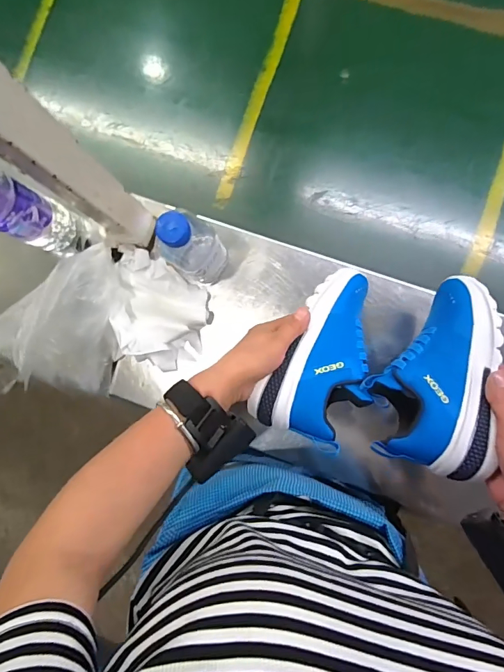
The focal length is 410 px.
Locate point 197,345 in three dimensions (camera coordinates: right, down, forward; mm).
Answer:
(-72, 12, 537)

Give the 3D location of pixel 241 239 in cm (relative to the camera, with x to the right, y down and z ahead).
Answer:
(-1.4, -12.8, 54.4)

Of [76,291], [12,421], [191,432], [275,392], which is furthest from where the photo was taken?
[12,421]

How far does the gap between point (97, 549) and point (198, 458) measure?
11.4 centimetres

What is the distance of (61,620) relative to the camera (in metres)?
0.226

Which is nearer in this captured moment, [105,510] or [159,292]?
[105,510]

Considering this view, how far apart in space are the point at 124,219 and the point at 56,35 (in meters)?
0.367

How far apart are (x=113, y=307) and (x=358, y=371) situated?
1.012 ft

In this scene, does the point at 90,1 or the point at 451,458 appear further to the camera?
the point at 90,1

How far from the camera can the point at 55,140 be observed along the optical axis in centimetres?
31.5

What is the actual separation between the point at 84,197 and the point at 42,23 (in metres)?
0.413

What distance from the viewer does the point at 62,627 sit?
224mm

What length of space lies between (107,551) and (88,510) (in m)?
0.034

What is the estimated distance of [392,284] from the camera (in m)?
0.524

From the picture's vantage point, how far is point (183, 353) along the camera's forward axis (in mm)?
546

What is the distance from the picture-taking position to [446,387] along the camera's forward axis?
1.220 ft

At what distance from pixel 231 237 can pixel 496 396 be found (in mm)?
358

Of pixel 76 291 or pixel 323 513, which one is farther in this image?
pixel 76 291

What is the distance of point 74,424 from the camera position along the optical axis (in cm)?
128.1

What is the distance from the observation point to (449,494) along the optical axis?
0.509 metres

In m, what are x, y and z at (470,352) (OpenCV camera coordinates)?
(0.203, 0.015, 0.380)

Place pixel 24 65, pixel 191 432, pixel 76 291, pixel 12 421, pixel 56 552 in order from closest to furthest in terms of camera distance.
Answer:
pixel 56 552
pixel 191 432
pixel 76 291
pixel 24 65
pixel 12 421

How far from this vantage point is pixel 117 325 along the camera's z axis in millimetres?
514
